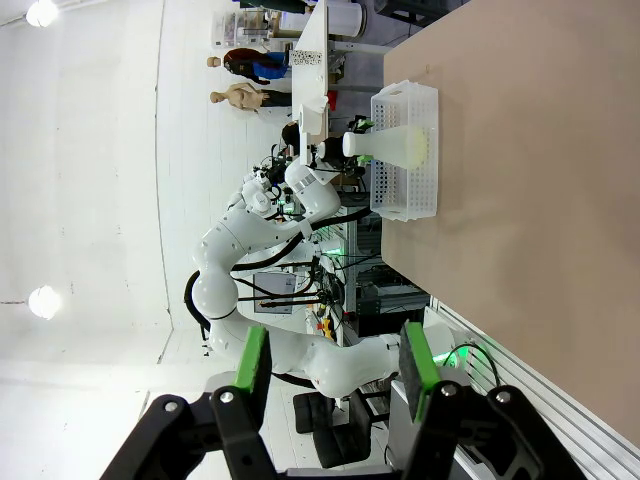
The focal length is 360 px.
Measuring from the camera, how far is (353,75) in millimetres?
3543

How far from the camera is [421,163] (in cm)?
69.7

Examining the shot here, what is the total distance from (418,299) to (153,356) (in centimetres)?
312.8

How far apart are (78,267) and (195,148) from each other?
7.112 ft

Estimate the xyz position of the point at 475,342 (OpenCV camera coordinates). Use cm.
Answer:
(37.0, 23.2, 80.3)

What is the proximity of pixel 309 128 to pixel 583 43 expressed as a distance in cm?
147.6

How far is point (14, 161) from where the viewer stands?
133.83 inches

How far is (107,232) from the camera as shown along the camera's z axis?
3953 mm

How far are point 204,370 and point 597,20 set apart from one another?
4040 mm

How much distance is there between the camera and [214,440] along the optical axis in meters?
0.106

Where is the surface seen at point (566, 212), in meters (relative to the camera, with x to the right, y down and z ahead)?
(0.316, -0.044, 0.394)

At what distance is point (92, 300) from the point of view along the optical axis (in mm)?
4053

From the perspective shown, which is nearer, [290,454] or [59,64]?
[290,454]

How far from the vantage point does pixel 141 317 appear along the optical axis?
4258 mm

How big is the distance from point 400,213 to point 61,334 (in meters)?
4.958

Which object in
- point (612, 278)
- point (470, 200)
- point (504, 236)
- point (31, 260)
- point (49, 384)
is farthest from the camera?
point (31, 260)

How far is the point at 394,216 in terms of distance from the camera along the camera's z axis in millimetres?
761

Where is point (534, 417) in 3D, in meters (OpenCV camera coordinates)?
(0.065, 0.052, 0.089)

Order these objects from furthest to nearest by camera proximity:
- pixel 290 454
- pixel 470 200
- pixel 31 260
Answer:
1. pixel 31 260
2. pixel 290 454
3. pixel 470 200

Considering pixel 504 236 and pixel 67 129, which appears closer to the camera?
pixel 504 236

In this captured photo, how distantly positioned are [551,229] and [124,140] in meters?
4.476

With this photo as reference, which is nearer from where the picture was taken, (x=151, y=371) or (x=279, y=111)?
(x=151, y=371)

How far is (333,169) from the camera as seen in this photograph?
34.53 inches
